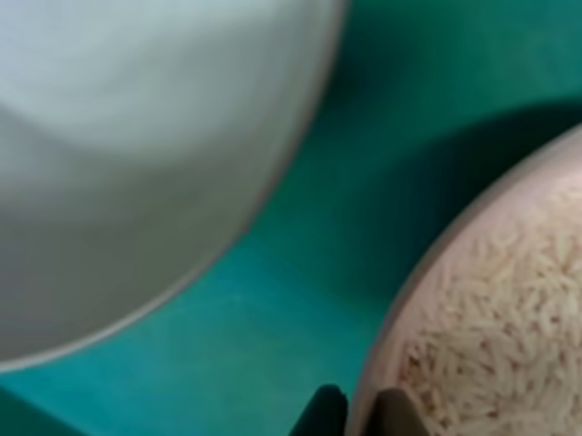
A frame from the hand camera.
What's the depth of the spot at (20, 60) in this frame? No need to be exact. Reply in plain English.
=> It's about 12 cm away.
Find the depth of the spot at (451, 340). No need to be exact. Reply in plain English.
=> I'd say 11 cm.
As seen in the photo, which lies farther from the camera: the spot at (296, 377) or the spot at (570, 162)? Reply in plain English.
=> The spot at (296, 377) is more distant.
